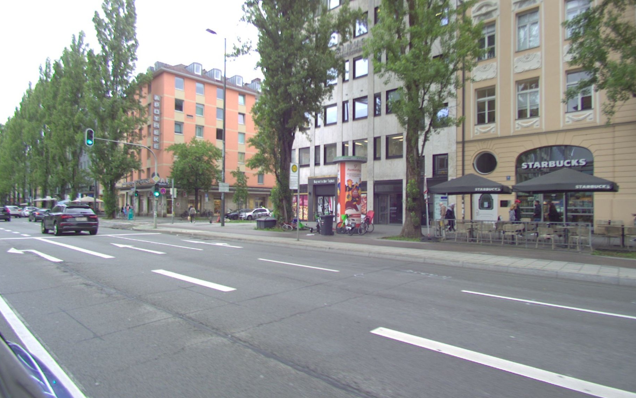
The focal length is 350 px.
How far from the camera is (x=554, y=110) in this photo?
19325 millimetres

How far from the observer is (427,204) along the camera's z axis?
1515 centimetres

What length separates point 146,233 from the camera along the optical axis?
21097 mm

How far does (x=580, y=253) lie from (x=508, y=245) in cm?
235

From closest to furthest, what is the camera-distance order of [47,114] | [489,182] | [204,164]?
[489,182] < [204,164] < [47,114]

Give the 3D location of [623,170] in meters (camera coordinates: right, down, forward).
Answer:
(15.12, -1.38, 17.29)

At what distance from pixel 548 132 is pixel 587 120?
1764mm

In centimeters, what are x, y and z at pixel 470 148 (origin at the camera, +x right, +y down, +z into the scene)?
(972, -311, 2222)

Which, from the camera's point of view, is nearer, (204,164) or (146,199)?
(204,164)

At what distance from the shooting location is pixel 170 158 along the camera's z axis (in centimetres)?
4512

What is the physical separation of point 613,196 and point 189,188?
38.8 metres

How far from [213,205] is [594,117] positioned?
43298mm

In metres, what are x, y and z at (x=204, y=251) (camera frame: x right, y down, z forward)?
(-3.94, 1.75, 12.07)

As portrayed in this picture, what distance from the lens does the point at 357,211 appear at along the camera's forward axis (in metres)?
19.5

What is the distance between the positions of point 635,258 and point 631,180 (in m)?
9.59

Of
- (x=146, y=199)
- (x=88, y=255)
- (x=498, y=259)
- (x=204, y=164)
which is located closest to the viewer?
(x=498, y=259)

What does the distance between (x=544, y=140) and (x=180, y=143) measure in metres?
40.9

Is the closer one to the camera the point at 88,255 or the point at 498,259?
the point at 498,259

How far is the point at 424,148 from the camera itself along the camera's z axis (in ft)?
53.5

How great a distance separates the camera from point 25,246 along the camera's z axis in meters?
13.0

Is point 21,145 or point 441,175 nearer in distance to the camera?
point 441,175

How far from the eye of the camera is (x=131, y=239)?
16.8m

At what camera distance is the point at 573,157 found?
66.0 feet
